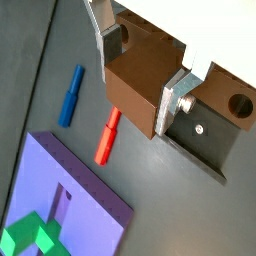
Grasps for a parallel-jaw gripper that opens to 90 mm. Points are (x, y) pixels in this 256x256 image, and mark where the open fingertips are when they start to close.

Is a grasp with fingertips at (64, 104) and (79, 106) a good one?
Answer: Yes

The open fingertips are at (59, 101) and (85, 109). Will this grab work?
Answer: Yes

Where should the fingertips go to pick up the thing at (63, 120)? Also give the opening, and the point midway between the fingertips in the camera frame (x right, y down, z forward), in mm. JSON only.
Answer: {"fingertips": [[63, 87], [84, 109]], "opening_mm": 63, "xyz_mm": [-107, -48, 325]}

